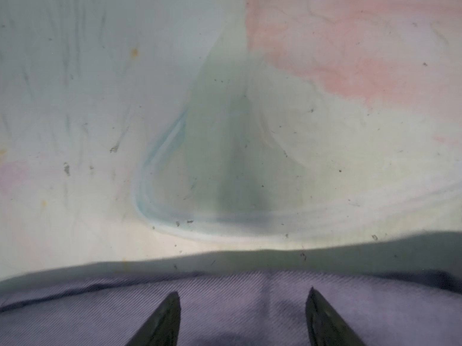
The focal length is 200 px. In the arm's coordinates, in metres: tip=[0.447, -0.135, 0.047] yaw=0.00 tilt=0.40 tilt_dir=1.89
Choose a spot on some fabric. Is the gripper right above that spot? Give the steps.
Fabric: at (246, 308)
Going straight down, the gripper lands at: (248, 260)
Offset right in the image ≈ 0.000 m
Offset up in the image ≈ -0.026 m
Image right, in the arm's axes = (cos(yaw), sin(yaw)) = (cos(0.00), sin(0.00)) = (1.000, 0.000)
Image up, in the arm's axes = (-sin(yaw), cos(yaw)) = (0.000, 1.000)
Move = offset right × image right + offset up × image up = 0.000 × (1.000, 0.000) + (-0.026) × (0.000, 1.000) = (0.000, -0.026) m
New position = tip + move = (0.447, -0.135) + (0.000, -0.026) = (0.447, -0.161) m
Length of the move = √(0.000² + (-0.026)²) = 0.026 m
Lined up (within 0.02 m)? 0.026 ≥ 0.02, so no
